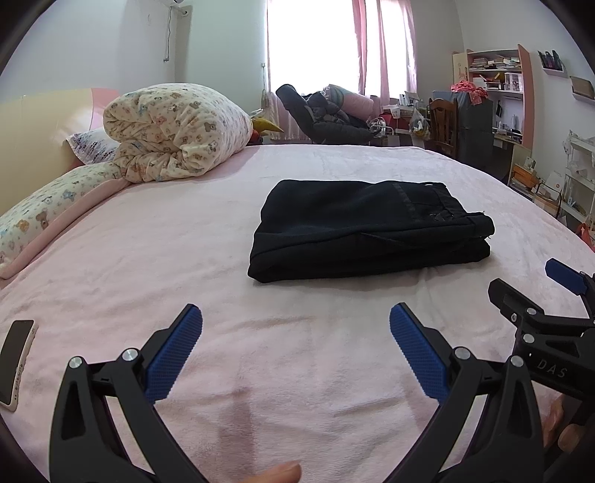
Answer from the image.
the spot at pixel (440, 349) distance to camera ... 64 millimetres
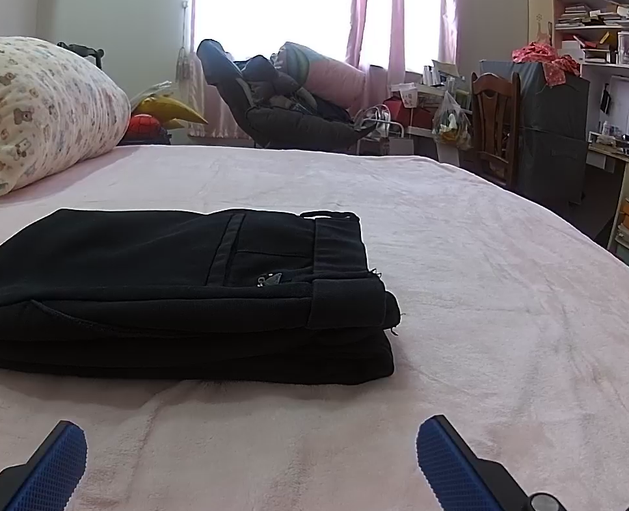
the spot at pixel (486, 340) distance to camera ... 300 millimetres
